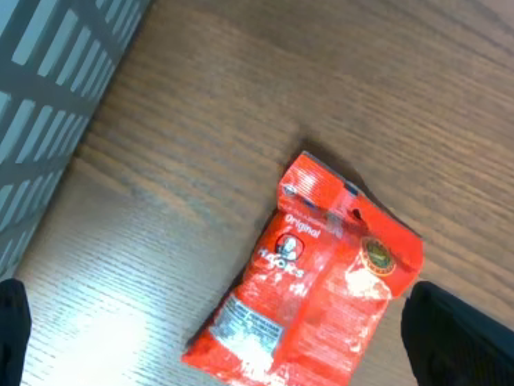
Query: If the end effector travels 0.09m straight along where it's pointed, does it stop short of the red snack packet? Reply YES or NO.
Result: YES
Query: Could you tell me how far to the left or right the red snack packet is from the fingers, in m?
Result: right: 0.079
